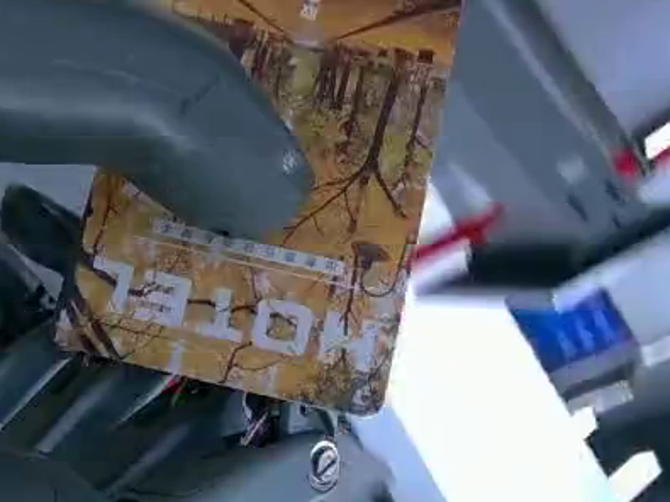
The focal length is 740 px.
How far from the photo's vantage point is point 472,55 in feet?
4.455

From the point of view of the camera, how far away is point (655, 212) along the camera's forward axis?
1.314 metres

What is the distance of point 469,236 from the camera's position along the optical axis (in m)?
1.463

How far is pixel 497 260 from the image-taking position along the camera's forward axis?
1.335 m

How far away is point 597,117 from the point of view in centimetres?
182.2

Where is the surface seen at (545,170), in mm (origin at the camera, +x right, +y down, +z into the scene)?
(357, -135, 1294)

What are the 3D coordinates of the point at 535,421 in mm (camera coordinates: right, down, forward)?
(951, 818, 3524)

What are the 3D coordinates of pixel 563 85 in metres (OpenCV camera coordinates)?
(0.553, -0.399, 1.858)

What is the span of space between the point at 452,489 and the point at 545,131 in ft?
7.243

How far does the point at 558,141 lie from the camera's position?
1339mm

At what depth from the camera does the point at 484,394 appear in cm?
346.6

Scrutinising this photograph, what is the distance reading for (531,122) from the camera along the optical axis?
133.7 centimetres

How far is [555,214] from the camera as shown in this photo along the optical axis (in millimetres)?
1261

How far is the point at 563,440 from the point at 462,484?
65.8 centimetres
